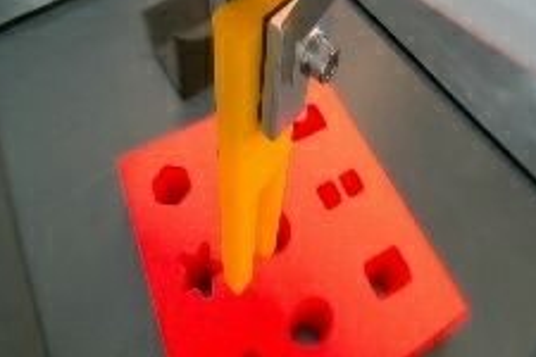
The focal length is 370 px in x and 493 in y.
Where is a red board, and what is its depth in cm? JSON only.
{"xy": [353, 291], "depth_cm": 30.1}
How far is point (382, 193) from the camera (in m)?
0.34
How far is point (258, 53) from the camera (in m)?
0.12
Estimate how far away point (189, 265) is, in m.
0.32
